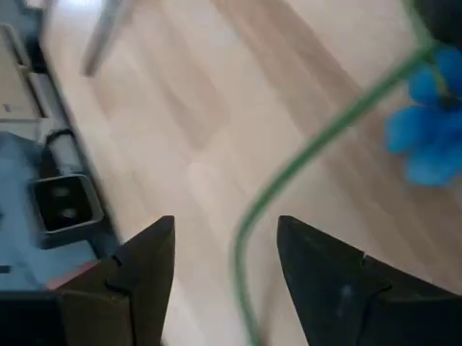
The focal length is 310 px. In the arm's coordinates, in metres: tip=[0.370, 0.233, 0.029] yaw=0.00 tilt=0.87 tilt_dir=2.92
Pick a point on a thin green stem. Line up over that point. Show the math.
Thin green stem: pixel (264, 198)
Where the gripper would land: (277, 208)
Offset right in the image ≈ -0.007 m
Offset up in the image ≈ 0.003 m
Image right, in the arm's axes = (cos(yaw), sin(yaw)) = (cos(0.00), sin(0.00)) = (1.000, 0.000)
Image up, in the arm's axes = (-sin(yaw), cos(yaw)) = (0.000, 1.000)
Move = offset right * image right + offset up * image up = -0.007 * (1.000, 0.000) + 0.003 * (0.000, 1.000) = (-0.007, 0.003) m
New position = tip + move = (0.370, 0.233) + (-0.007, 0.003) = (0.363, 0.236) m
Distance to move = sqrt((-0.007)^2 + 0.003^2) = 0.008 m
Lined up before moving (within 0.02 m)? 0.008 < 0.02, so yes
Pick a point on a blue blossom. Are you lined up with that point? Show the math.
Blue blossom: pixel (443, 125)
Where the gripper would land: (277, 208)
Offset right in the image ≈ 0.052 m
Offset up in the image ≈ 0.036 m
Image right, in the arm's axes = (cos(yaw), sin(yaw)) = (cos(0.00), sin(0.00)) = (1.000, 0.000)
Image up, in the arm's axes = (-sin(yaw), cos(yaw)) = (0.000, 1.000)
Move = offset right * image right + offset up * image up = 0.052 * (1.000, 0.000) + 0.036 * (0.000, 1.000) = (0.052, 0.036) m
New position = tip + move = (0.370, 0.233) + (0.052, 0.036) = (0.422, 0.269) m
Distance to move = sqrt(0.052^2 + 0.036^2) = 0.063 m
Lined up (within 0.02 m)? 0.063 >= 0.02, so no
